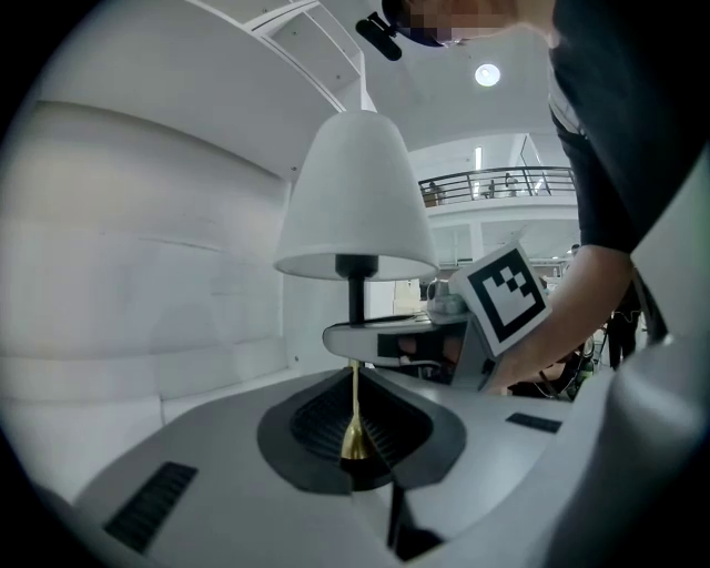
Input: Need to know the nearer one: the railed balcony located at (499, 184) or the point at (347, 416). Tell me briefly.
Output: That's the point at (347, 416).
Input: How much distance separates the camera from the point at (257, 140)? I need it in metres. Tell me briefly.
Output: The depth is 0.25m.
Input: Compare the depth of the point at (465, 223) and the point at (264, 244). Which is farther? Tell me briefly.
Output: Probably the point at (465, 223).
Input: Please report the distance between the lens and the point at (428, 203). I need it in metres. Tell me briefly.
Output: It's 3.29m away.
